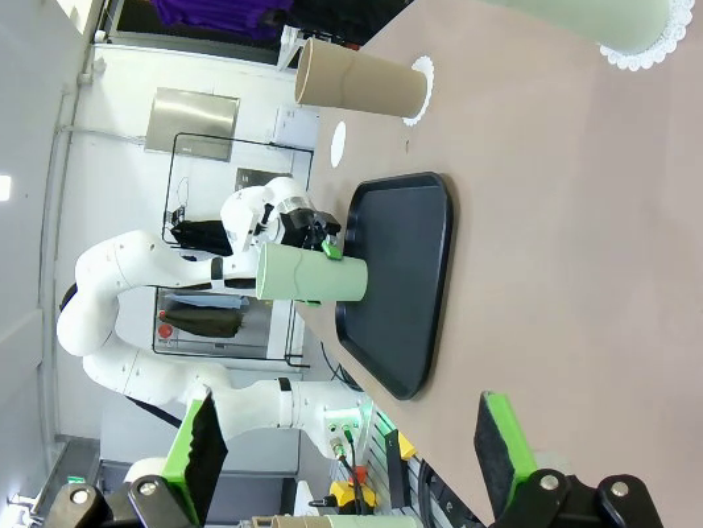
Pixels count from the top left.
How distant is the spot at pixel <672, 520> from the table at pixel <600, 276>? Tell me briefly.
16.5 centimetres
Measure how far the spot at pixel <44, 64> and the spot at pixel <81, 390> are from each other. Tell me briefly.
285.3 centimetres
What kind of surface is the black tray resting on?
It is resting on a plain brownish-tan tabletop.
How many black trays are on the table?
One tray
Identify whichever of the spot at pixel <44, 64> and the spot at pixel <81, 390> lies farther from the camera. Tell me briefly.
The spot at pixel <81, 390>, I'd say.
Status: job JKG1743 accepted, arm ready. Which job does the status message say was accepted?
Job JKG1743
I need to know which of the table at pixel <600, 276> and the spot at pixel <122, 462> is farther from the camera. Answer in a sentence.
The spot at pixel <122, 462> is farther.
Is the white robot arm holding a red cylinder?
No, the cylinder it is holding is light green.
